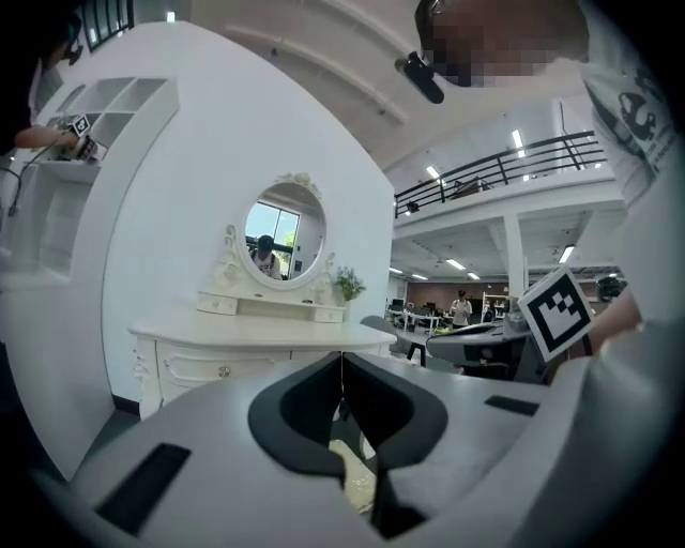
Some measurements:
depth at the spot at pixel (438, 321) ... 572.7 centimeters
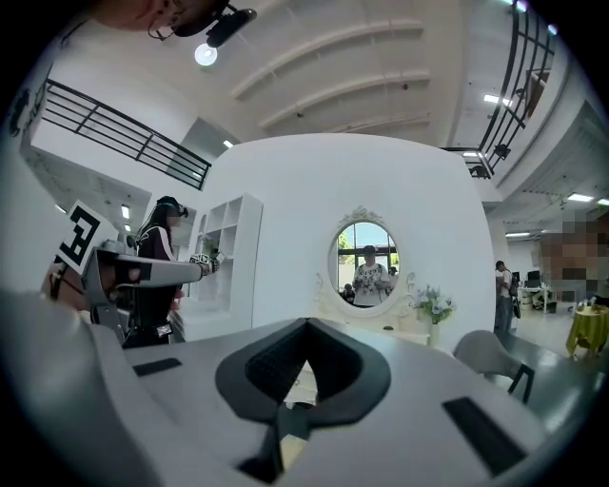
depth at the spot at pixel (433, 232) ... 72.4 centimeters
